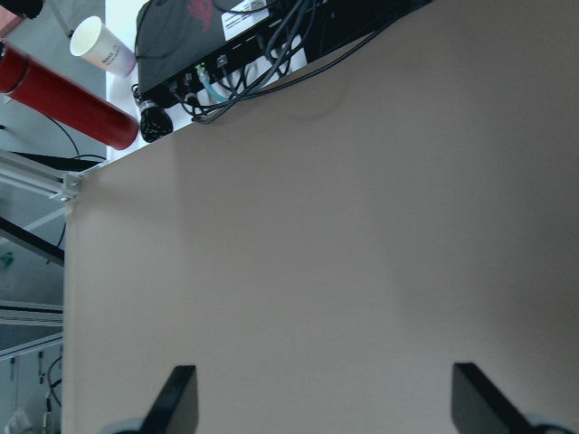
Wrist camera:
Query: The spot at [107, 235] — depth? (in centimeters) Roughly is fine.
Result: 65
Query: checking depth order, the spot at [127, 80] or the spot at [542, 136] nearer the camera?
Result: spot at [542, 136]
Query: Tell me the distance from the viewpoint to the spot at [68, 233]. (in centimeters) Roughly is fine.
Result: 71
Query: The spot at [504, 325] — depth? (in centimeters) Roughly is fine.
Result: 34
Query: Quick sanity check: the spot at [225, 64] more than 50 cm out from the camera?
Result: Yes
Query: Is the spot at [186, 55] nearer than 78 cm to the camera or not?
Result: Yes
